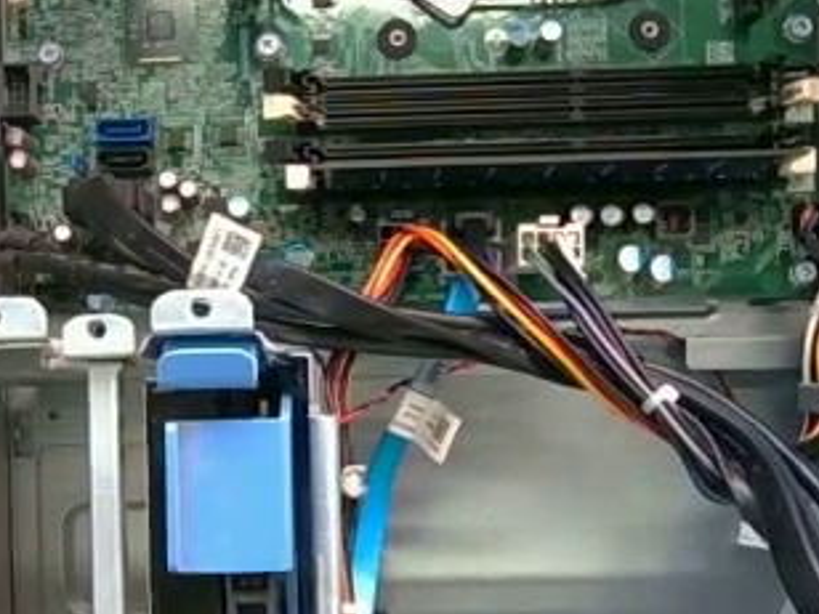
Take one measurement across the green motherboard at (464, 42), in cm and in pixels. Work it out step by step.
Actual size: about 24.4 cm
Opposite edges: (3, 42), (817, 42)
Apparent size = 817 - 3 = 814 px
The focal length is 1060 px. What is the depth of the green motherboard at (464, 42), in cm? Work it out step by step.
Distance from the camera = focal length * actual size / apparent size = 1060 * 24.4 / 814 = 31.8 cm
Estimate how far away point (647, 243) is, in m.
0.310
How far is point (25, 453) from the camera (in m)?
0.334
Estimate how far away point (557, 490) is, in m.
0.334
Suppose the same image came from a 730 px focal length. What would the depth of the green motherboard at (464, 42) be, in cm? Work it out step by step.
Distance from the camera = focal length * actual size / apparent size = 730 * 24.4 / 814 = 21.9 cm
